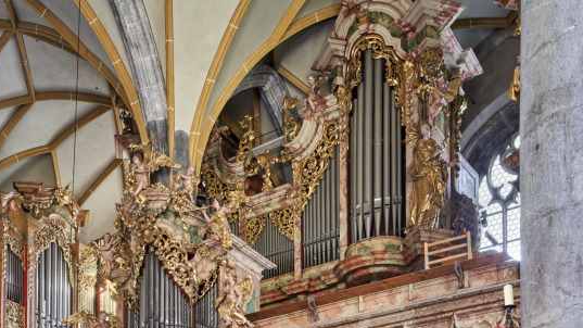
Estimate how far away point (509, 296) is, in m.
5.668
